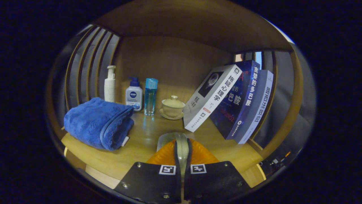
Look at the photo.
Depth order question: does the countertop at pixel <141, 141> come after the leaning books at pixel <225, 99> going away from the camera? Nope
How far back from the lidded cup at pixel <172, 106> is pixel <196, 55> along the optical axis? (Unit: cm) 4.5
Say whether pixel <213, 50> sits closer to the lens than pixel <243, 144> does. Nope
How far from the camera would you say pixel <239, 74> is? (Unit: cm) 20.4
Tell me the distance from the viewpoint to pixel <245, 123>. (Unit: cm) 20.8
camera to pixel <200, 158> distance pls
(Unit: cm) 8.4
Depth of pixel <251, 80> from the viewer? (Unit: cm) 17.8
